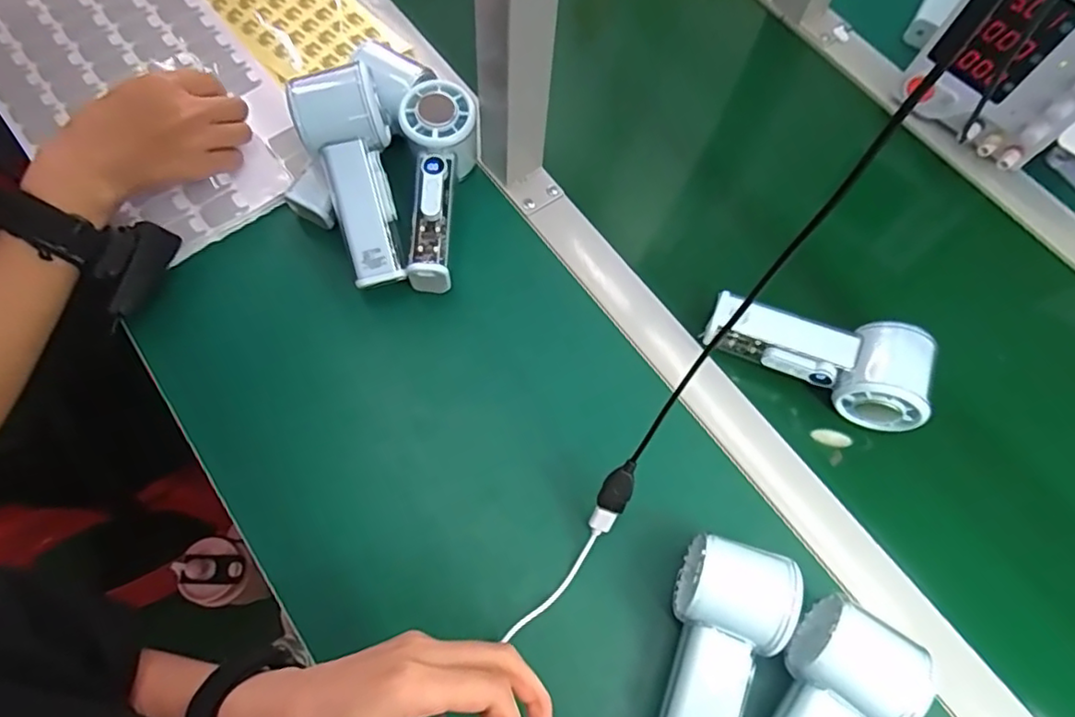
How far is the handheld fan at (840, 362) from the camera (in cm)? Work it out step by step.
Edge pixels: (701, 338), (931, 379)
Real size ~ 16.5 cm
Size in the image = sqrt((931 - 701)**2 + (379 - 338)**2) = 234 px
Focal length ~ 610 px
Distance from the camera = focal length * real size / size in the image = 610 * 16.5 / 234 = 43.0 cm
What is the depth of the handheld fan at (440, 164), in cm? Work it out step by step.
Edge pixels: (439, 78), (439, 294)
Real size ~ 16.6 cm
Size in the image = 294 - 78 = 216 px
Distance from the camera = focal length * real size / size in the image = 610 * 16.6 / 216 = 46.9 cm
